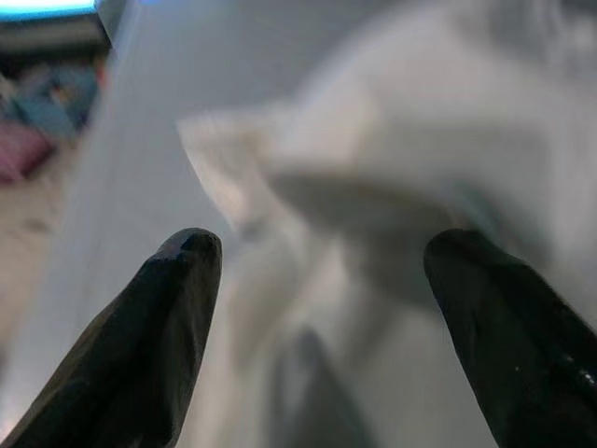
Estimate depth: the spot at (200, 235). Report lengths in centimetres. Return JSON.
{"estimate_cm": 9.5}
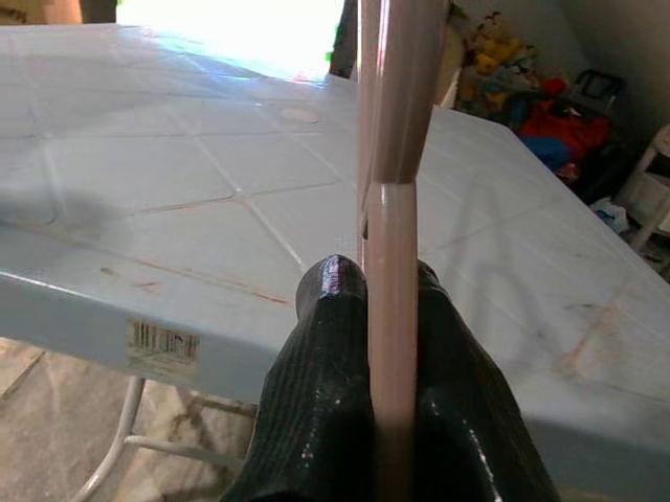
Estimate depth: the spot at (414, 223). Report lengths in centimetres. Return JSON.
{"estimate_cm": 6.2}
